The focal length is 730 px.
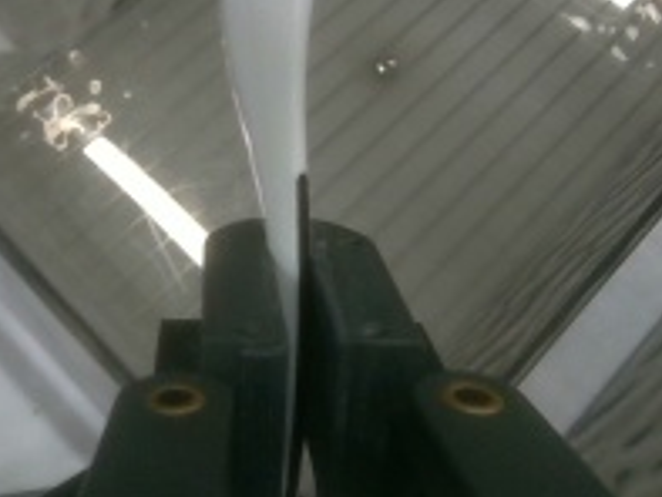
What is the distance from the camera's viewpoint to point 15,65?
0.21 metres

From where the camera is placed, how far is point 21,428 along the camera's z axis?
0.19 meters

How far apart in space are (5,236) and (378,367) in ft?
0.54

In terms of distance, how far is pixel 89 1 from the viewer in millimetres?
214

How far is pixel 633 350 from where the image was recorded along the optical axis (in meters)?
0.23

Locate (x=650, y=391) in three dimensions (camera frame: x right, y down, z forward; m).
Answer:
(0.081, 0.037, 0.204)

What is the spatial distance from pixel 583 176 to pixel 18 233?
6.94 inches

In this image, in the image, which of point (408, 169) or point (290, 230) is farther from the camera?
point (408, 169)

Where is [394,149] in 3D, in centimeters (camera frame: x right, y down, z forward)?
(1.9, -3.1, 23.6)

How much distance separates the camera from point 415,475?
0.07m

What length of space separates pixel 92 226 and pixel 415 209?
9.8cm

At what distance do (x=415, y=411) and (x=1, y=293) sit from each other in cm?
16.5

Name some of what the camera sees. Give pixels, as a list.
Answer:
- white strip (280, 11)

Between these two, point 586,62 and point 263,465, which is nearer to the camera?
point 263,465

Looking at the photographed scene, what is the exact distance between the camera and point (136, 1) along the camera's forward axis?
232 millimetres

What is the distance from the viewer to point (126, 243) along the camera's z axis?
0.21 metres

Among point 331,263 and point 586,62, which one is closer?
point 331,263

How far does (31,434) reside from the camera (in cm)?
19.2
